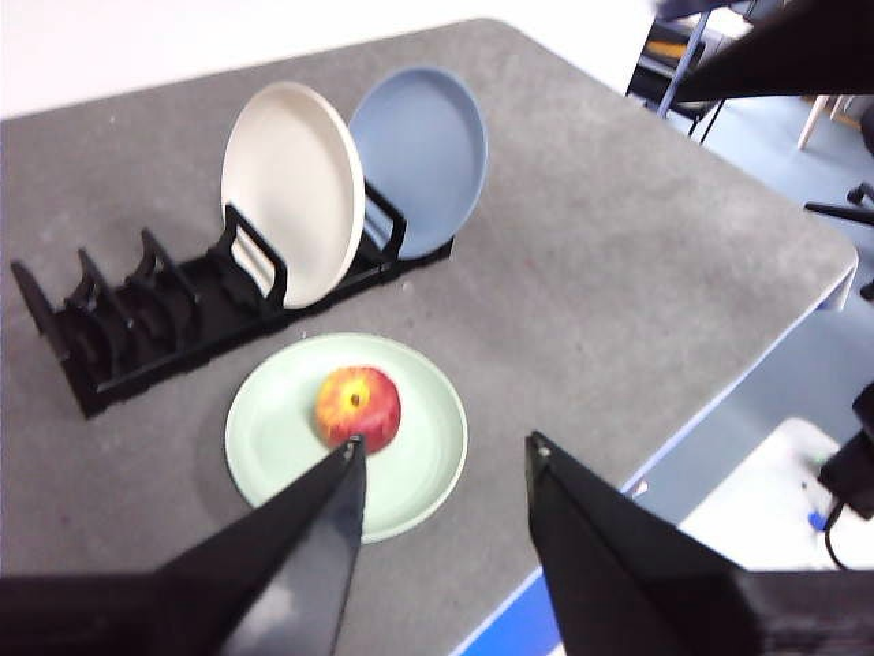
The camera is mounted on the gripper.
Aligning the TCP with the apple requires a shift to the left.
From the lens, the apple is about 50 cm away.
